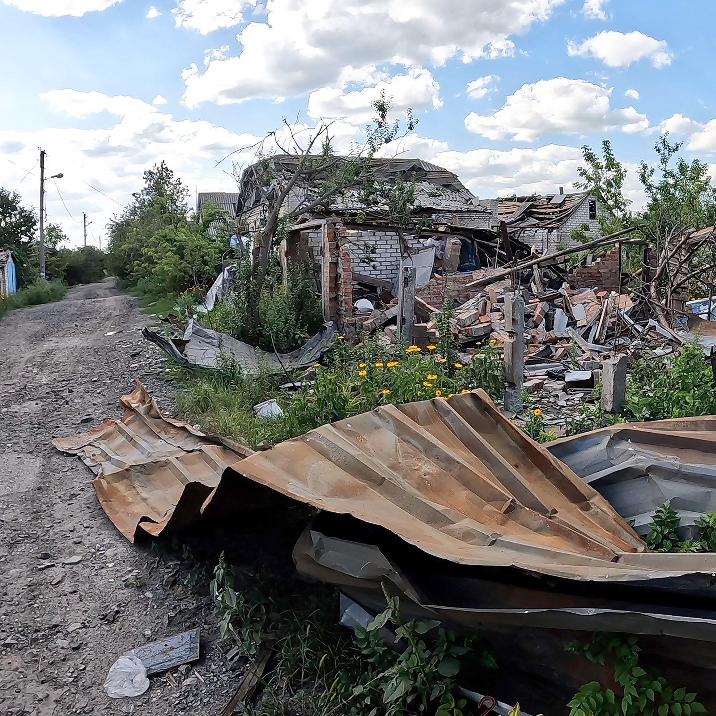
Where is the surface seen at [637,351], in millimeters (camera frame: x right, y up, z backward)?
(3754, 93, -7969)

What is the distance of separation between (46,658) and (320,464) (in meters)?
1.76

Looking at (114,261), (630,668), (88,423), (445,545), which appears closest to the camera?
(630,668)

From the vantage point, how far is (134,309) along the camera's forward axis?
17516 millimetres

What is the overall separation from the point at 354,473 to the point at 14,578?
2.52 metres

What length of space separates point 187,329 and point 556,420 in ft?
18.1

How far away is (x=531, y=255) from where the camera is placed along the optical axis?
40.5 feet

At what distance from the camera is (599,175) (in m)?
20.3

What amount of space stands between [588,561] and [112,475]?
408 cm

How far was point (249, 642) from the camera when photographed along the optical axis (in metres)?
2.76

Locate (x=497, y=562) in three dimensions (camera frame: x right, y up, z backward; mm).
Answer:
(438, -644, -1867)

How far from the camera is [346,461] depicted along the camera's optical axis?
8.64 feet

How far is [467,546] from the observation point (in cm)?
210

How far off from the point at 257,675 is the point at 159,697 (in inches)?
18.5

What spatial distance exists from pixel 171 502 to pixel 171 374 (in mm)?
4352

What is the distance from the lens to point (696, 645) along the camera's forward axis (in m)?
1.69

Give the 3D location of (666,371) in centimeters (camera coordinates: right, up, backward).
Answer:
(291, -13, -560)

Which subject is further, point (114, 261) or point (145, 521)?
point (114, 261)

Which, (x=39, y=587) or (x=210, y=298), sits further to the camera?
(x=210, y=298)

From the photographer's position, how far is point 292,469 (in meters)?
2.61

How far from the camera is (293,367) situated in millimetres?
7957

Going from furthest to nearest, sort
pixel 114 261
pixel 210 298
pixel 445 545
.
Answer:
pixel 114 261
pixel 210 298
pixel 445 545
